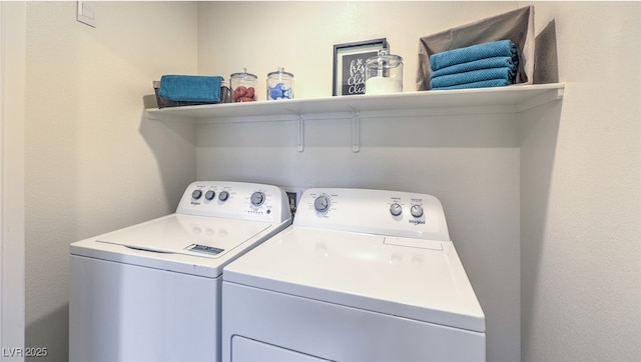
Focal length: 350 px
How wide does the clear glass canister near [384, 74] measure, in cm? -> 16.4 centimeters
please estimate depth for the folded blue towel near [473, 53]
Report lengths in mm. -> 1277 millimeters
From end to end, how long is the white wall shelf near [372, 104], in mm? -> 1720 millimeters
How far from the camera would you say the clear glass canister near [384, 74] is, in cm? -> 150.8 centimeters
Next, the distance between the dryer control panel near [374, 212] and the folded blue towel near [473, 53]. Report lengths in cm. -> 70.3 centimeters
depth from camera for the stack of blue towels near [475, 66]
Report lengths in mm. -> 1276 millimeters
